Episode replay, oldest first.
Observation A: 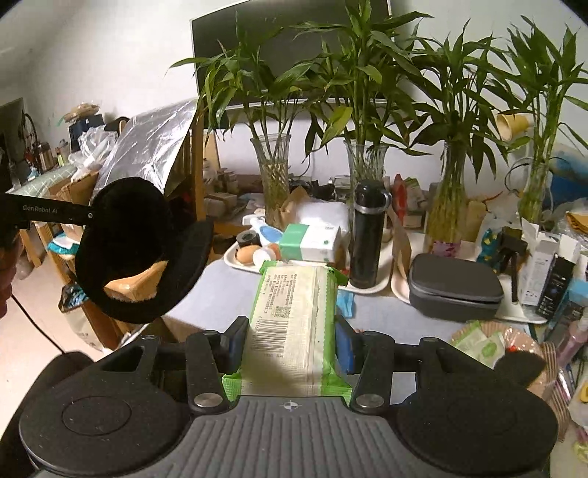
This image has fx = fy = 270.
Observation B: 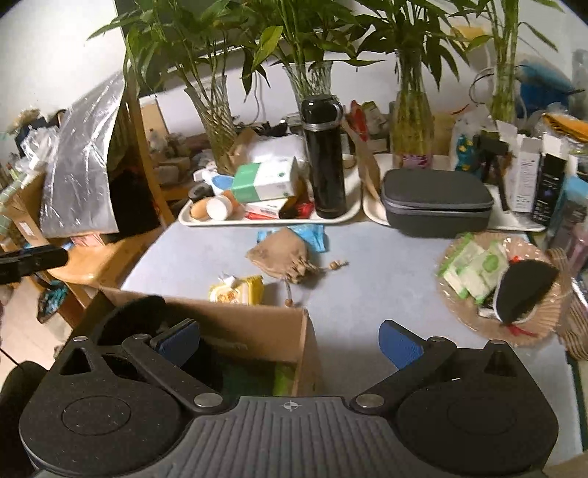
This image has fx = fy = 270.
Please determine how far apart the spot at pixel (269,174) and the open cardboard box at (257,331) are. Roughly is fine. 38 centimeters
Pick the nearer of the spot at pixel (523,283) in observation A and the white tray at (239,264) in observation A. the spot at pixel (523,283) in observation A
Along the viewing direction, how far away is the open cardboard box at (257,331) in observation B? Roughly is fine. 23 centimeters
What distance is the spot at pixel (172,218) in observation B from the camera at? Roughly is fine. 95 centimeters
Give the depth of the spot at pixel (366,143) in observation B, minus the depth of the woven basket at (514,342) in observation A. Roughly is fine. 45 centimeters
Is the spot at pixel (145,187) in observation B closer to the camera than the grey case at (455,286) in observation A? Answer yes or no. no
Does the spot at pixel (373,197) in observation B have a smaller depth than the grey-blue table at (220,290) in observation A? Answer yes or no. yes
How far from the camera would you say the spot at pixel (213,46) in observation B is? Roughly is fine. 46 centimeters
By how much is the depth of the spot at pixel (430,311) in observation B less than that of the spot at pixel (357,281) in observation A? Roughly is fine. 25 centimeters
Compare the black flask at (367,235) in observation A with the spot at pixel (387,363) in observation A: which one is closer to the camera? the spot at pixel (387,363) in observation A
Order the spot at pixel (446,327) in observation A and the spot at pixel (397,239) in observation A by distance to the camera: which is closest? the spot at pixel (446,327) in observation A
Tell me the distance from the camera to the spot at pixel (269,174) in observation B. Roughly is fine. 54 centimeters
